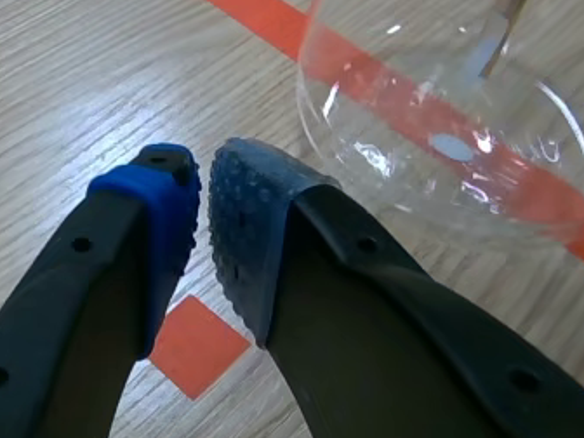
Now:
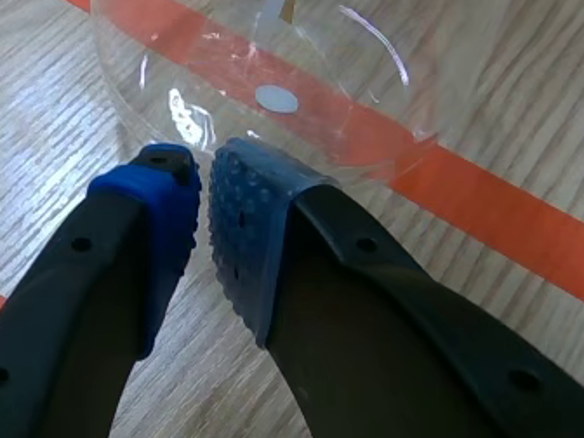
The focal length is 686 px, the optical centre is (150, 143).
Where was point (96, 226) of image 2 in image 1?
on the gripper
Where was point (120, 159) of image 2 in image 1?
hidden
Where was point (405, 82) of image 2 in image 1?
out of view
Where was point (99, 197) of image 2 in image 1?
on the gripper
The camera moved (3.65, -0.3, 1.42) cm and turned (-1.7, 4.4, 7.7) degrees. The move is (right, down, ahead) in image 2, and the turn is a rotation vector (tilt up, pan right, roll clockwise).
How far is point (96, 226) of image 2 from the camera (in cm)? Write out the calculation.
Same point in image 1: it moves with the camera, so can't triangulate
Depth by eye: about 9.6 cm
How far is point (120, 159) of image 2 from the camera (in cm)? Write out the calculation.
Same point in image 1: hidden, so can't triangulate
Depth by eye: about 18.2 cm
